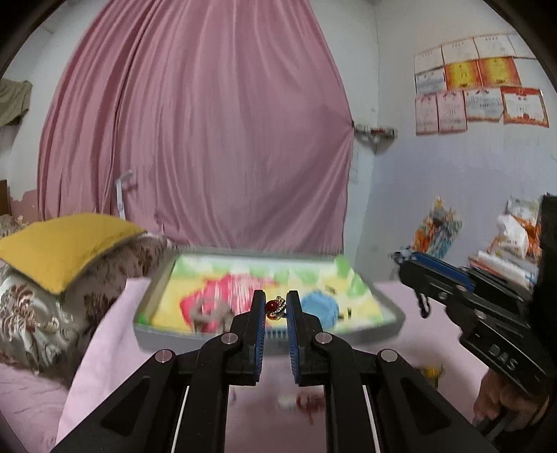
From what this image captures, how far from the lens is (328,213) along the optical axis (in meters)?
1.471

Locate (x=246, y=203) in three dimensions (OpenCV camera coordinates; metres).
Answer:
(-0.179, -0.248, 1.325)

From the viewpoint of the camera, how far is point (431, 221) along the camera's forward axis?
960mm

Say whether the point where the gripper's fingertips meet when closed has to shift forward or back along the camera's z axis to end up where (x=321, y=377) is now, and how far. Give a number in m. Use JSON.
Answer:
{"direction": "back", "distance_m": 0.067}

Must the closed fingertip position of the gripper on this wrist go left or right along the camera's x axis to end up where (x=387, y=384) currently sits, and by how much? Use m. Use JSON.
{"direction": "right", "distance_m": 0.037}

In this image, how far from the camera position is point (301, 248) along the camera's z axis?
4.923 feet

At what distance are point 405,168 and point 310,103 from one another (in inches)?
29.73

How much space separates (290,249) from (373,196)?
2.491 ft

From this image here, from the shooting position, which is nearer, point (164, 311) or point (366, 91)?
point (164, 311)

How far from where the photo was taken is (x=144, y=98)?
96.9 centimetres

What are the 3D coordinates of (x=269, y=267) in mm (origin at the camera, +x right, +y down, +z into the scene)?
(-11, 51, 442)

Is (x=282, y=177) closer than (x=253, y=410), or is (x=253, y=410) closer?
(x=253, y=410)

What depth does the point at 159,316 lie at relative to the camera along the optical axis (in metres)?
0.238

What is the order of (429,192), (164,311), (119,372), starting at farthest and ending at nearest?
(429,192)
(164,311)
(119,372)

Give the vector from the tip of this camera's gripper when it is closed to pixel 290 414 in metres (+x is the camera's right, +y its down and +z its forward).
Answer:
(0.014, 0.118, 0.015)

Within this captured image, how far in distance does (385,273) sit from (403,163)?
2.512 feet

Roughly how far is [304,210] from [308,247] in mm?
265

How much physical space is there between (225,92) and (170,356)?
4.600 feet

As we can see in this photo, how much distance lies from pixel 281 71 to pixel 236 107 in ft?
1.346

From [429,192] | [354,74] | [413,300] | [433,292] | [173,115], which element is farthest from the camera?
[354,74]

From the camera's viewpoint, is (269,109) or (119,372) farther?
(269,109)

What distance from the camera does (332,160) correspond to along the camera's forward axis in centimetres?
136.6

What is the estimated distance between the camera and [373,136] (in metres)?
1.376

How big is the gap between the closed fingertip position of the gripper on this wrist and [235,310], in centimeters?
17.7

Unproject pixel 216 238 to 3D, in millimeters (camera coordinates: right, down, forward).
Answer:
(-387, -29, 1370)

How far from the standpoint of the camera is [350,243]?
1.625 m

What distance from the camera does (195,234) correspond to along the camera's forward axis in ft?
4.422
